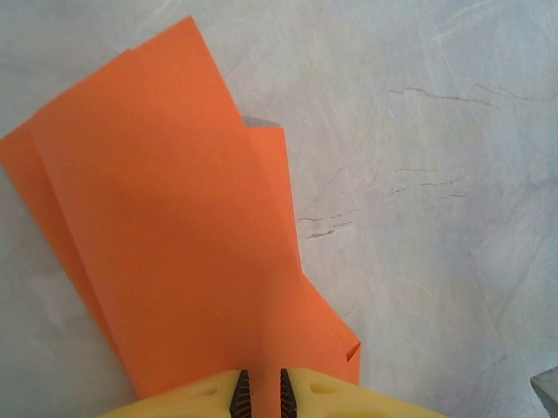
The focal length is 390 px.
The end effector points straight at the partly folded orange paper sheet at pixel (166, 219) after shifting 2.0 cm to the left and 4.0 cm up.
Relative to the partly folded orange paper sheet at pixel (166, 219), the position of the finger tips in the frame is lower.
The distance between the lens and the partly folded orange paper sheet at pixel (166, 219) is 8.2 cm.
